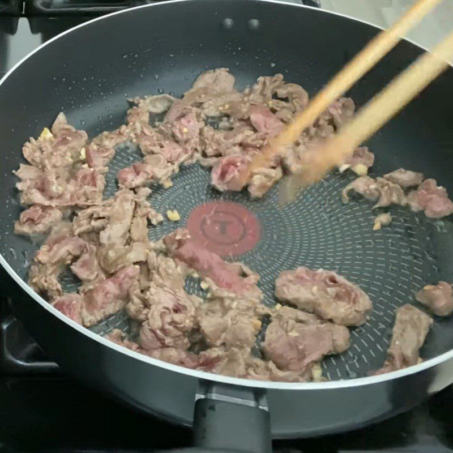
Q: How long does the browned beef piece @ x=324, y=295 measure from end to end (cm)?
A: 5.9 cm.
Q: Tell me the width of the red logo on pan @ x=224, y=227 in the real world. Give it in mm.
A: 49 mm.
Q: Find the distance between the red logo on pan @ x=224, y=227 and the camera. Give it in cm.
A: 54.2 cm.
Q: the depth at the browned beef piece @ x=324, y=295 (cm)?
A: 49.6 cm.
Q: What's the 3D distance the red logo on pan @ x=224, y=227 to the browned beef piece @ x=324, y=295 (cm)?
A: 8.6 cm.
